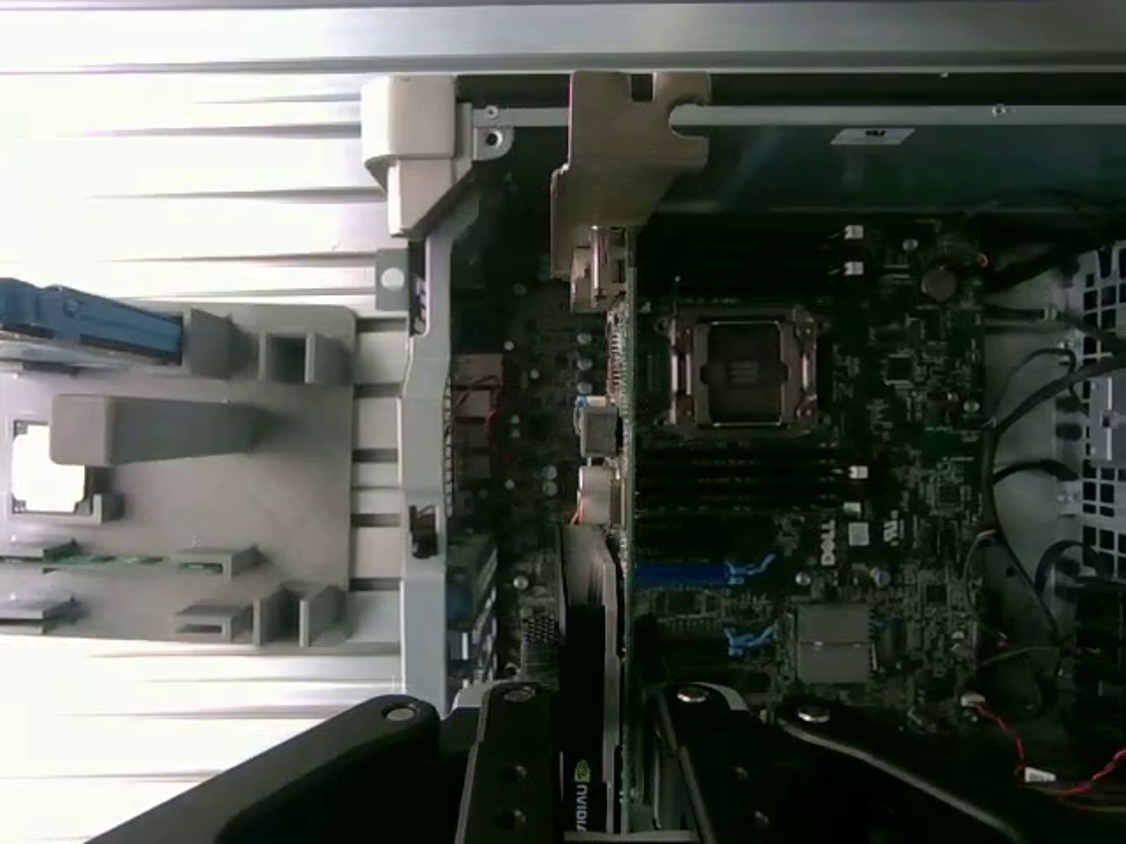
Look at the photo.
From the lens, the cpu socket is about 16 inches away.
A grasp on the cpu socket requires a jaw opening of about 3 inches.
